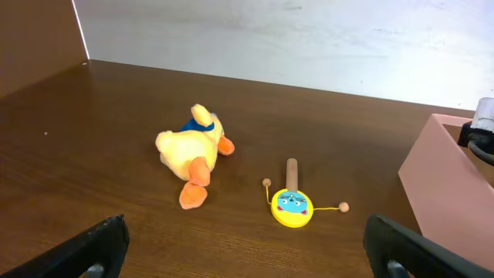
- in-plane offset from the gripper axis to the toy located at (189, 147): left 71 millimeters / down 70 millimeters
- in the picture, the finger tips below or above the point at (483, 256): above
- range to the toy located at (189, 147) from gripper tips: 222 millimeters
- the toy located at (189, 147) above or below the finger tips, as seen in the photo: above
